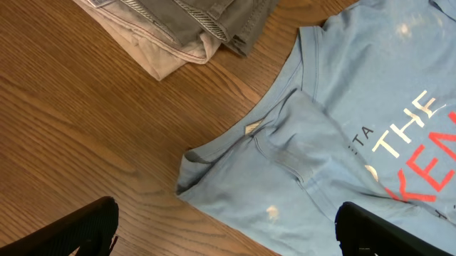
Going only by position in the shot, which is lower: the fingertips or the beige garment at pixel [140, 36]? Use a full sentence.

In the shot, the fingertips appear lower than the beige garment at pixel [140, 36].

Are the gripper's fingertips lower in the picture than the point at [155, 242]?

No.

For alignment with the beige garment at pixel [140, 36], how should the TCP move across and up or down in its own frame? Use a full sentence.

Move the gripper 9.6 cm to the left and 5.2 cm up.

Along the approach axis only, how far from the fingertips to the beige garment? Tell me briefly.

19.5 cm along the approach axis.

